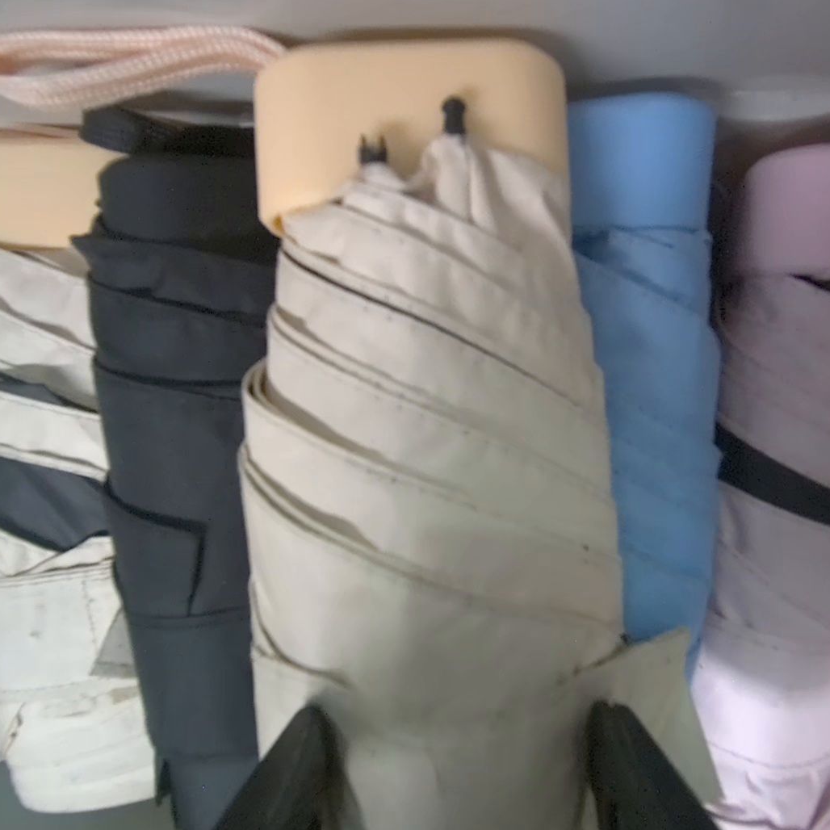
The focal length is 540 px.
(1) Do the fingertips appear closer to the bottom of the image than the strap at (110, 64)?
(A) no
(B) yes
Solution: B
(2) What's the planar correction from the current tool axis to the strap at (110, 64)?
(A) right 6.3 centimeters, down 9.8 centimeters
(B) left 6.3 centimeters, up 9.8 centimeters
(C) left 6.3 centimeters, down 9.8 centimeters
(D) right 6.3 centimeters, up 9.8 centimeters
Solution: B
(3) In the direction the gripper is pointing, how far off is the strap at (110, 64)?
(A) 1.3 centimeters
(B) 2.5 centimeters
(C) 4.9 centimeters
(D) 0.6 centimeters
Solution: C
